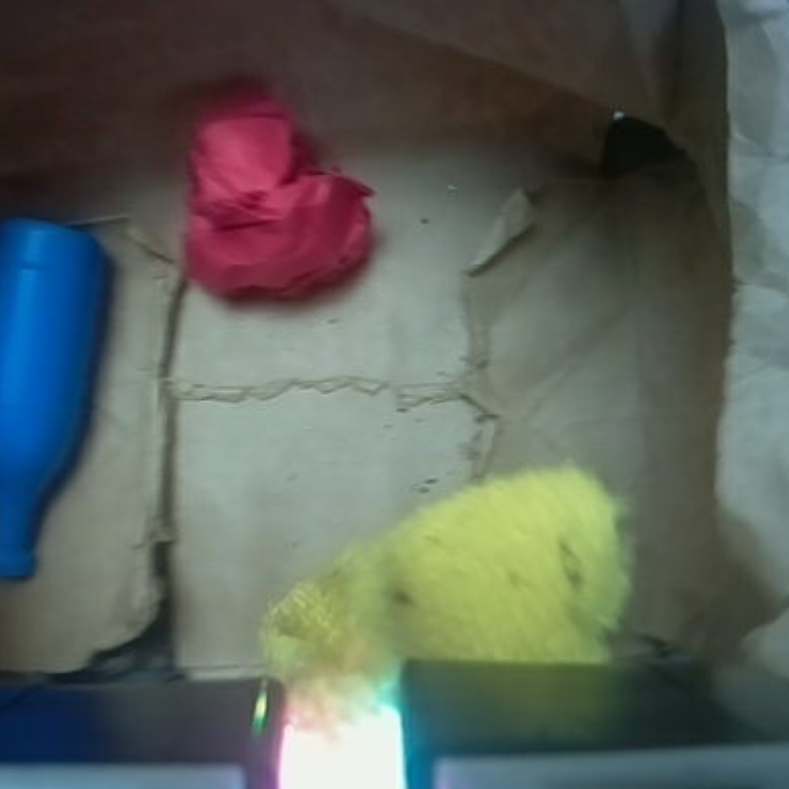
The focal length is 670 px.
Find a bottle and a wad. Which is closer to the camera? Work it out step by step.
Bottle: pixel (33, 385), depth ≈ 20.8 cm
Wad: pixel (267, 192), depth ≈ 17.5 cm
Comparison: 17.5 < 20.8
Closer: wad
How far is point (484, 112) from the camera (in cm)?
19.6
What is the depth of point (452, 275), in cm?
21.7
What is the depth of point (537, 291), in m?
0.21
